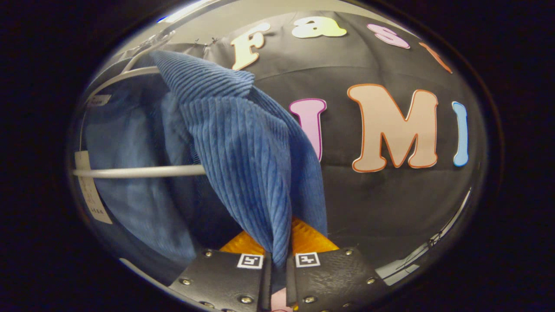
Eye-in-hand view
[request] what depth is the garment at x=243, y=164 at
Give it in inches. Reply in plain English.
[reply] The distance from the camera to the garment at x=243, y=164 is 3.2 in.
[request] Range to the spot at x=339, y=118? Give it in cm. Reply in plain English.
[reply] In camera coordinates, the spot at x=339, y=118 has a depth of 37.2 cm.
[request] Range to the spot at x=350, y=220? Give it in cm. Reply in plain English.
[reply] From the lens, the spot at x=350, y=220 is about 42.4 cm away.
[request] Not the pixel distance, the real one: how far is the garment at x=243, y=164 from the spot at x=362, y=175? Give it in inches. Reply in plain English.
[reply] Between the garment at x=243, y=164 and the spot at x=362, y=175, the distance is 16.4 in.
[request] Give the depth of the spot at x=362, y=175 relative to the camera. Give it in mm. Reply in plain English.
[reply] In camera coordinates, the spot at x=362, y=175 has a depth of 381 mm.
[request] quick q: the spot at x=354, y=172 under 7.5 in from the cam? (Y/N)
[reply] N
